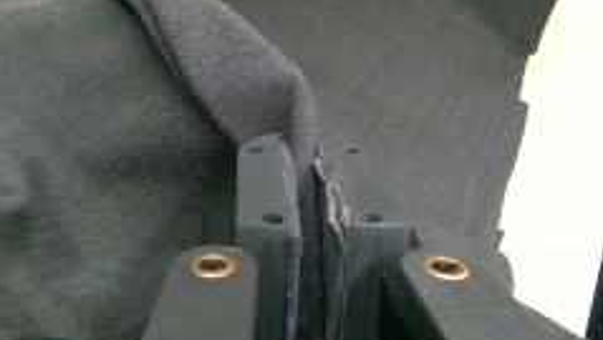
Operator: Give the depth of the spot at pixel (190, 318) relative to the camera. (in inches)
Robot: Somewhere near 2.5in.
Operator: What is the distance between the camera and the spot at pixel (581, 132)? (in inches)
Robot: That's 9.2in.
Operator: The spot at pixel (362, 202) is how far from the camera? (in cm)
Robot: 9.1cm or so.
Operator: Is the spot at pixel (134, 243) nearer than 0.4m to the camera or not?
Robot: Yes
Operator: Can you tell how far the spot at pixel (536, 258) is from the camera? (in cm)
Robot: It's roughly 19.1cm from the lens.
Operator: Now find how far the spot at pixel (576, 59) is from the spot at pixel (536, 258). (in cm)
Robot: About 11.6cm, straight-line.
